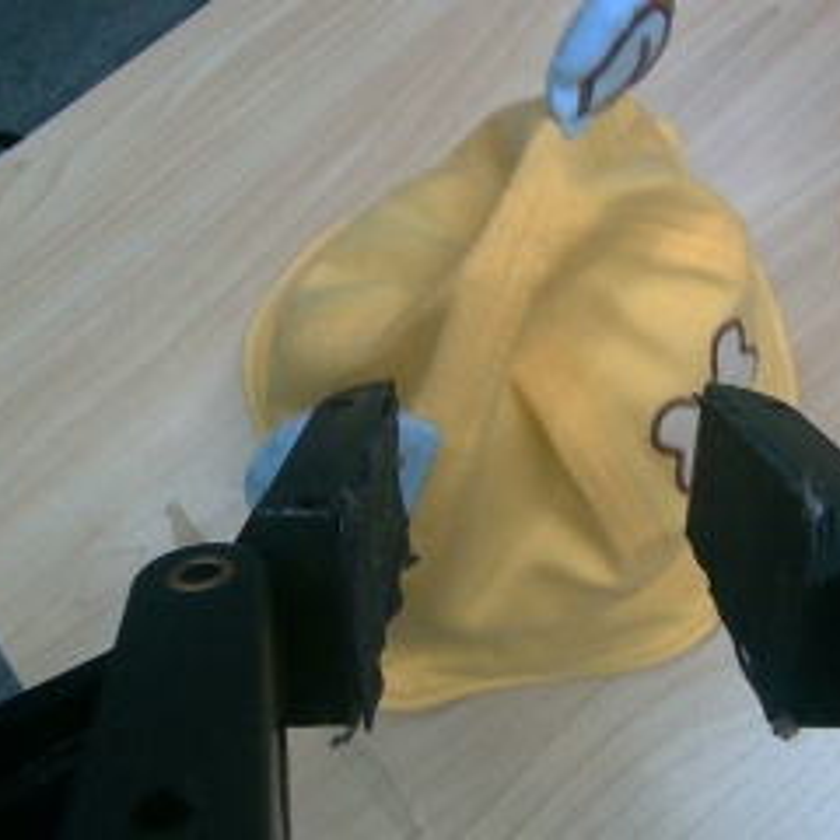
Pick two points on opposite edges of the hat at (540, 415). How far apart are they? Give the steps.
Physical span ≈ 17.4 cm
Edge pixels: (429, 173), (655, 662)
Span in the image = sqrt((655 - 429)^2 + (662 - 173)^2) = 539 px
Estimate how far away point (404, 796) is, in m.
0.256
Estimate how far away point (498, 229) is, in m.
0.160
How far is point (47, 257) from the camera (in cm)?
33.2
